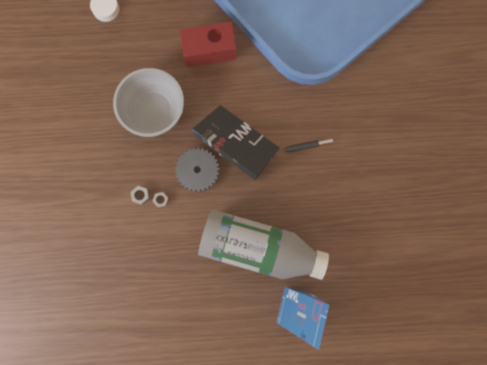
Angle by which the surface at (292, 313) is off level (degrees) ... 73 degrees
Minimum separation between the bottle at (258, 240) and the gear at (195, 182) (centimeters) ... 3 cm
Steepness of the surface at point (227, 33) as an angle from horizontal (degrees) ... 0 degrees
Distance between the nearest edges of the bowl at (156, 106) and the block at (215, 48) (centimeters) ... 3 cm
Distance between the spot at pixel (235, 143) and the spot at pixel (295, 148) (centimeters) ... 7 cm
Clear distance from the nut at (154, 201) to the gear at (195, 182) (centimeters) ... 2 cm
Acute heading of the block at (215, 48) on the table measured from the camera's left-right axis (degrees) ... 9 degrees
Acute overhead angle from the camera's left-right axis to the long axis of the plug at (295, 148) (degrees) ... 12 degrees
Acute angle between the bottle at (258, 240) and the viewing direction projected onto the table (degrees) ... 76 degrees
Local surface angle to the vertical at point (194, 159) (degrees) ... 90 degrees
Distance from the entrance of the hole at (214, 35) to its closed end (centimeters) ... 1 cm
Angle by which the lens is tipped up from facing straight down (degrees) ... 8 degrees
